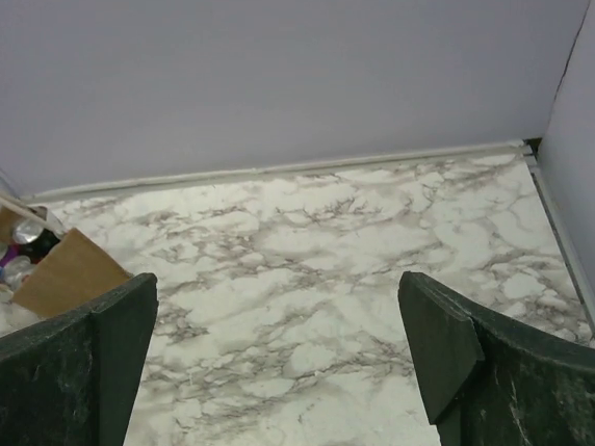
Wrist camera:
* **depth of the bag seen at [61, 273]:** 636 mm
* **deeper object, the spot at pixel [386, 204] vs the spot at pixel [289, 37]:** the spot at pixel [386, 204]
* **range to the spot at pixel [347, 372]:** 578 mm
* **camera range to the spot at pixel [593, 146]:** 595 mm
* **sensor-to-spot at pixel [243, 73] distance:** 696 mm
